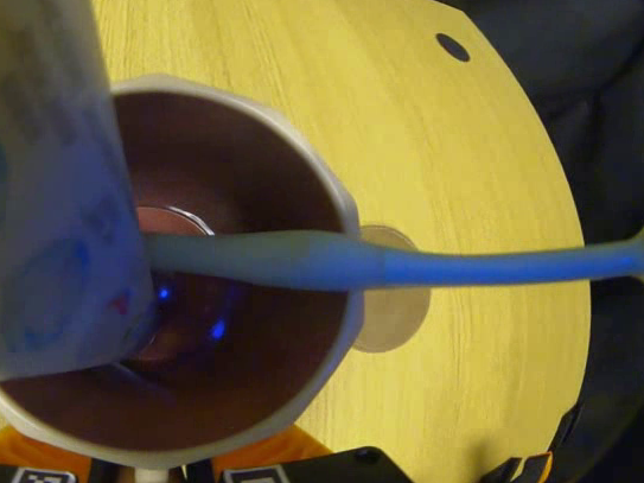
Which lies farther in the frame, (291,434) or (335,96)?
(335,96)

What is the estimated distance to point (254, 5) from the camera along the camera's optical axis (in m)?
0.276

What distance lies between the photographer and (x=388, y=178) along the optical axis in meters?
0.300

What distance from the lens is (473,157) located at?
383 millimetres

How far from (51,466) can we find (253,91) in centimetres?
26.6

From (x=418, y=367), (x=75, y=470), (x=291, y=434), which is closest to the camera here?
(x=75, y=470)

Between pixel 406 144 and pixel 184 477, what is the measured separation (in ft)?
1.038

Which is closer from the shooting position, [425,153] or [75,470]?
[75,470]

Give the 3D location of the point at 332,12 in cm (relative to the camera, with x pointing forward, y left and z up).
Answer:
(32.8, -3.8, 25.6)

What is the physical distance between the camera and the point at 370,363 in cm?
25.4

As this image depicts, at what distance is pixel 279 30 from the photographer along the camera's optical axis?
281 millimetres

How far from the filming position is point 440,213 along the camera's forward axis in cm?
32.5

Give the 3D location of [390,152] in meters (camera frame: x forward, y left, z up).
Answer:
(0.310, -0.062, 0.080)

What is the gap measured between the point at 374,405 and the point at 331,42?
33.9 centimetres

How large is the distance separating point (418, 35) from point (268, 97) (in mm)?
278

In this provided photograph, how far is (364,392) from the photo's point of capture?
25.0 centimetres

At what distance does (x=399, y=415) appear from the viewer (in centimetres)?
26.9

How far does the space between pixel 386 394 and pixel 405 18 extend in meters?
0.446

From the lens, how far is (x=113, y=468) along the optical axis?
6.5 cm

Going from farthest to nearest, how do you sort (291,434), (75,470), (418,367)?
(418,367) → (291,434) → (75,470)

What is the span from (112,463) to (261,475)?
0.035 m

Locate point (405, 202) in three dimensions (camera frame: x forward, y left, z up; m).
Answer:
(0.304, -0.069, 0.033)
